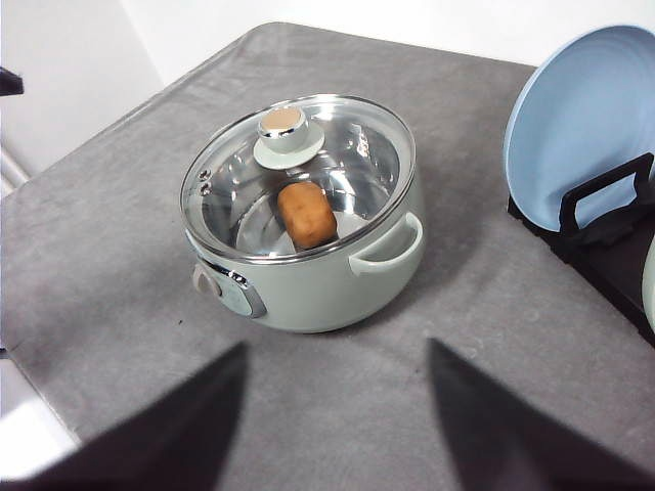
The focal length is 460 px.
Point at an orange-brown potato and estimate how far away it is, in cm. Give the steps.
Position in the image: (307, 213)
Edge pixels: (284, 222), (330, 206)
Span in the image = √((330 - 284)² + (222 - 206)²) = 49 px
Actual span ≈ 5.2 cm
Depth = focal length · actual span / span in the image = 460 · 5.2 / 49 = 48.8 cm
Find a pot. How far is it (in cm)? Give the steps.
Position in the image: (328, 281)
Edge pixels: (184, 233), (422, 198)
Span in the image = √((422 - 184)² + (233 - 198)²) = 241 px
Actual span ≈ 23.1 cm
Depth = focal length · actual span / span in the image = 460 · 23.1 / 241 = 44.1 cm
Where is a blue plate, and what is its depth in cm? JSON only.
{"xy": [583, 123], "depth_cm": 46.9}
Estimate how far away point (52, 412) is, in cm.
49.9
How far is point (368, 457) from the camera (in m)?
0.397
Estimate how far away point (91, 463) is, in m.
0.071
